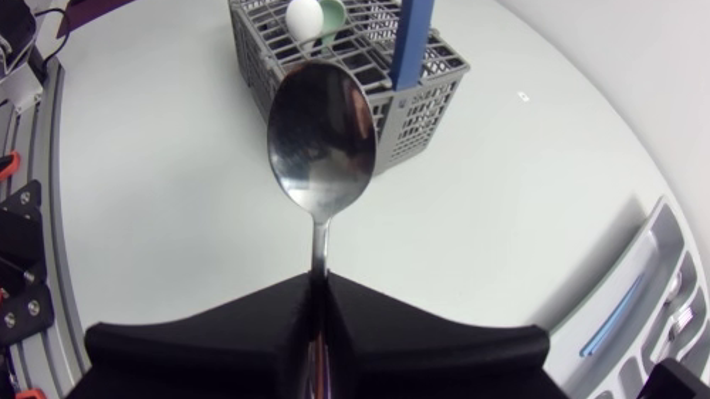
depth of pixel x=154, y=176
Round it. 11 inches
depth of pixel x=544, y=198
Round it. 13 inches
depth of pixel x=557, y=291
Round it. 11 inches
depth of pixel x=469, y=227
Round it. 12 inches
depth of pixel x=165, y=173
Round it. 11 inches
